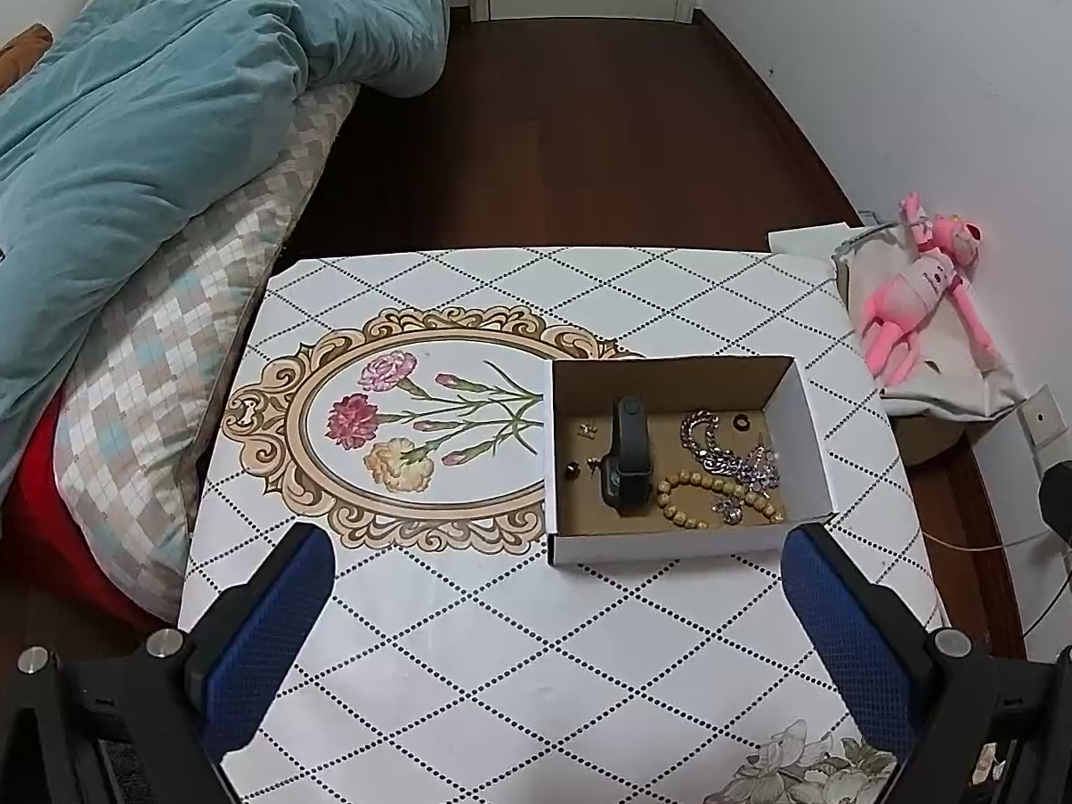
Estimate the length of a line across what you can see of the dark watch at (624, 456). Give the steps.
Actual size ~ 7.6 cm
Edge pixels: (617, 400), (631, 512)
Apparent size = sqrt((631 - 617)**2 + (512 - 400)**2) = 113 px
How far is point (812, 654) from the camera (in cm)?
30.3
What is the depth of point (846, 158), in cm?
111.1
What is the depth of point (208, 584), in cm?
31.9
